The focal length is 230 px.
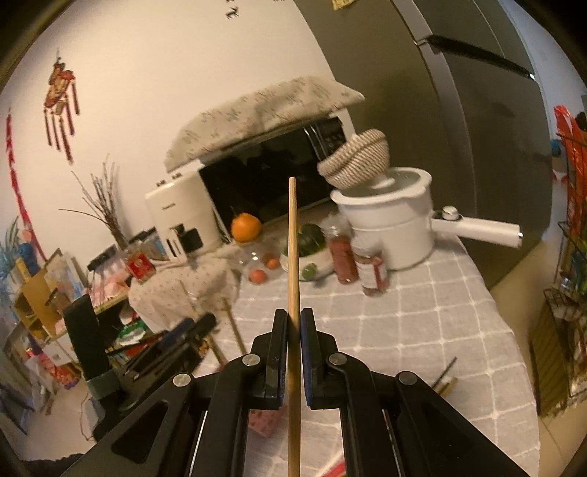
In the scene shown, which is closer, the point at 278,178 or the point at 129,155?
the point at 278,178

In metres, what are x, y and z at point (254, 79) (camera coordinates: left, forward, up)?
(0.174, 0.722, 0.752)

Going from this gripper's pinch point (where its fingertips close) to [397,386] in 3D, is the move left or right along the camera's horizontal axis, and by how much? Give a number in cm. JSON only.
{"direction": "right", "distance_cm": 3.4}

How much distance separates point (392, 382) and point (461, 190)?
0.591m

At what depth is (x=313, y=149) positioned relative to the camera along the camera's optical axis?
60.0 cm

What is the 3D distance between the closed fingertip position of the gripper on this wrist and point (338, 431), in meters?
0.228

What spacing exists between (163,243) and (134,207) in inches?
14.23

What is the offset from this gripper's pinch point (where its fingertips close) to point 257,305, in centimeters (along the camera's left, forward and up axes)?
(9.4, 41.9, -7.9)

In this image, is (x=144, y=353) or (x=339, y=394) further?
(x=144, y=353)

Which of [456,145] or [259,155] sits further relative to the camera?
[259,155]

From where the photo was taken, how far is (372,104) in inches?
25.21

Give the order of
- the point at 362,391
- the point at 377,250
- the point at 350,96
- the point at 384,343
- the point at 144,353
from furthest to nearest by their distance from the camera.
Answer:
the point at 350,96 → the point at 377,250 → the point at 384,343 → the point at 144,353 → the point at 362,391

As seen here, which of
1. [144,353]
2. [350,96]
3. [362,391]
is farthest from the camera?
[350,96]

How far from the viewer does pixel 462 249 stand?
1.393 ft

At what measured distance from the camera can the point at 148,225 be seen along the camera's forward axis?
2.931 feet

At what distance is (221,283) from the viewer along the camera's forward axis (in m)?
0.722

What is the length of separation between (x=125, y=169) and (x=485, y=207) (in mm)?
1347

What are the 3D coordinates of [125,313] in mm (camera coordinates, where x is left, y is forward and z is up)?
(807, 827, -262)

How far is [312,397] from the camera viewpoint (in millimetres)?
65

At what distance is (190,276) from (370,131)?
2.224ft

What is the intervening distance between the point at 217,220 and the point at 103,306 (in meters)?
0.675

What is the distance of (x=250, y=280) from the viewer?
2.117ft

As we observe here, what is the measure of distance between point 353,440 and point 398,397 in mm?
25

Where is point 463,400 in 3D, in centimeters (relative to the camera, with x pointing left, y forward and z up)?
(-22.1, 18.9, -18.6)

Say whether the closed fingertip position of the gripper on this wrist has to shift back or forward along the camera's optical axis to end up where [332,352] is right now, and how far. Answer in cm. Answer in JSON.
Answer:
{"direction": "back", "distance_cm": 4.4}

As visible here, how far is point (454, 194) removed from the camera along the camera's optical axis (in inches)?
18.96

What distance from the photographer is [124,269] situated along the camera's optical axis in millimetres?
880
